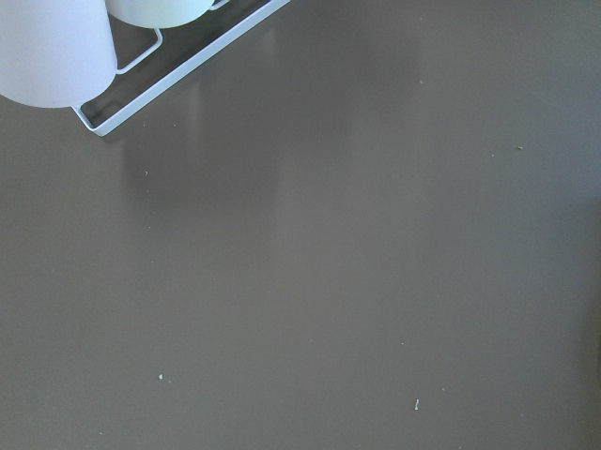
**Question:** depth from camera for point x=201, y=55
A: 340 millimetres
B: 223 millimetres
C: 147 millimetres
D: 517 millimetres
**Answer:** A

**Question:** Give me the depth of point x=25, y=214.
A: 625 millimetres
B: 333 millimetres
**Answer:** B

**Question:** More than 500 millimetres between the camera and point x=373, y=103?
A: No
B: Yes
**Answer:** A

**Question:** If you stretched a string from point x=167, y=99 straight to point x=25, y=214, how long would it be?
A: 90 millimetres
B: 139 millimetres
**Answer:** B

